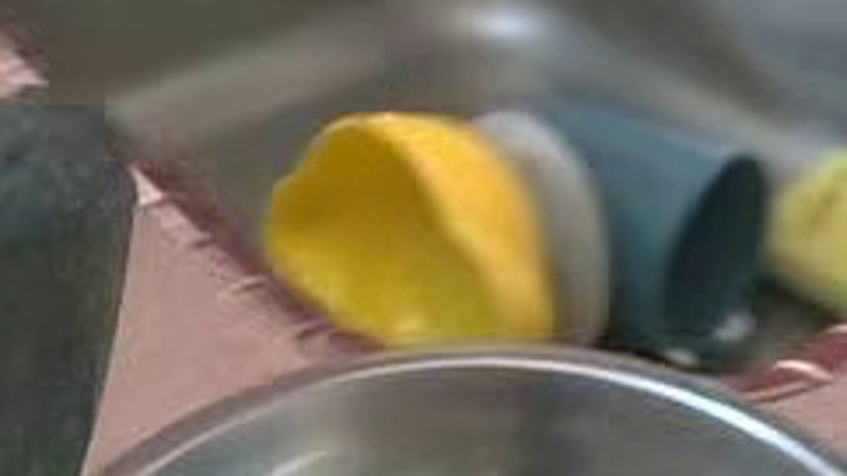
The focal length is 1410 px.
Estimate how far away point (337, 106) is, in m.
0.658
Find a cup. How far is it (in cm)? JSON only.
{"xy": [680, 194], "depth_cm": 48.3}
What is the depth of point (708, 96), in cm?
62.6
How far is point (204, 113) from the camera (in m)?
0.627
